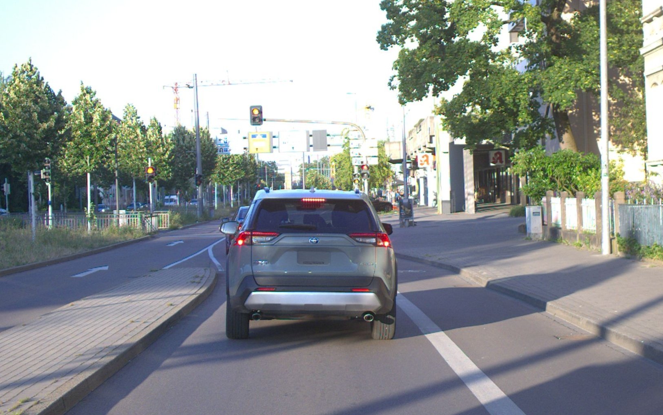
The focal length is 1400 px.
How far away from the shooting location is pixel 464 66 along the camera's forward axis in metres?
43.0

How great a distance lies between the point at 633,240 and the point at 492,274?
3728mm

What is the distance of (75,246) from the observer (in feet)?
139

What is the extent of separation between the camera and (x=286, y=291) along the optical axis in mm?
14140

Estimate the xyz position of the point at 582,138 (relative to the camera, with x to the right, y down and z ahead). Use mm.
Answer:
(8314, -2269, 46264)

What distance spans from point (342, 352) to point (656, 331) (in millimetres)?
3591

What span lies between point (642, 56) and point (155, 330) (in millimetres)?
32407

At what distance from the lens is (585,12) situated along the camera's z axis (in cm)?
4941

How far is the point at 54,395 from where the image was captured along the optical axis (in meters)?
10.3

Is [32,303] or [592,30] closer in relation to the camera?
[32,303]

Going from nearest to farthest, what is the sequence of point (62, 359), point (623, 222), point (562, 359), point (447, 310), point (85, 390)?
point (85, 390) < point (62, 359) < point (562, 359) < point (447, 310) < point (623, 222)

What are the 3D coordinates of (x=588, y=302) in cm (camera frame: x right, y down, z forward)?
(361, 132, 1963)

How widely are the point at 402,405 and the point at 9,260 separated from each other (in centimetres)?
2379

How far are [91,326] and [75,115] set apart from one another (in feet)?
99.2

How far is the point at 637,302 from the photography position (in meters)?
19.0

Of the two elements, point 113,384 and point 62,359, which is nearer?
point 113,384

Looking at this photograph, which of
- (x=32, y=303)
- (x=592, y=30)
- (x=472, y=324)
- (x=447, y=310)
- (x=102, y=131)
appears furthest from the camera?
(x=102, y=131)

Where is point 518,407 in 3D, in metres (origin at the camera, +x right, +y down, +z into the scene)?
(1.41, 1.50, 10.52)

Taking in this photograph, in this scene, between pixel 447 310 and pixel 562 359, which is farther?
pixel 447 310

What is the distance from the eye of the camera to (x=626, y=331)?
1567cm

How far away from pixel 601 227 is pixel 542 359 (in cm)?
1997

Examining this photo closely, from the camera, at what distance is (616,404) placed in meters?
10.8

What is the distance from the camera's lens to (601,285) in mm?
22482
